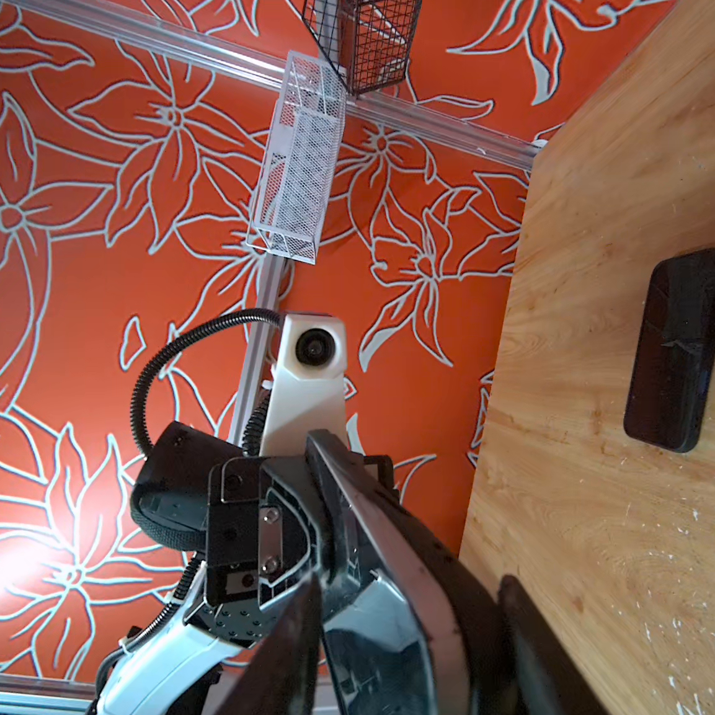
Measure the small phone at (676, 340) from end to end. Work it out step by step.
True span ≈ 15.0 cm
Edge pixels: (657, 445), (694, 251)
Apparent span = √((694 - 657)² + (445 - 251)²) = 197 px
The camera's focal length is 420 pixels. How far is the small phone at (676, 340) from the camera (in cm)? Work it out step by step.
Distance from the camera = focal length × true span / apparent span = 420 × 15.0 / 197 = 32.0 cm
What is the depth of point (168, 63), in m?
0.72
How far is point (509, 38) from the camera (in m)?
0.58
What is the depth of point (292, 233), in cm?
68.0
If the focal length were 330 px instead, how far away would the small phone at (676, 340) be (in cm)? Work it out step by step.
Distance from the camera = focal length × true span / apparent span = 330 × 15.0 / 197 = 25.1 cm
